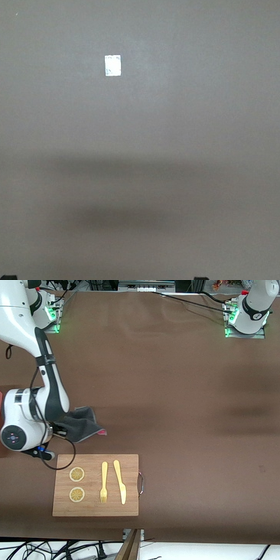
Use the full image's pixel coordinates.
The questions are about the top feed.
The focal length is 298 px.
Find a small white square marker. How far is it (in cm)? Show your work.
Location: (112, 65)
Edges: (112, 55), (112, 76)
Size in the image = 76 - 55 = 21 px
True size ≈ 3.1 cm
Distance = focal length × true size / size in the image = 298 × 3.1 / 21 = 44.0 cm
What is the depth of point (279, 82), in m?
0.458
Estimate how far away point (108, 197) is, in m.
0.501
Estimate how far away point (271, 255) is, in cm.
52.1
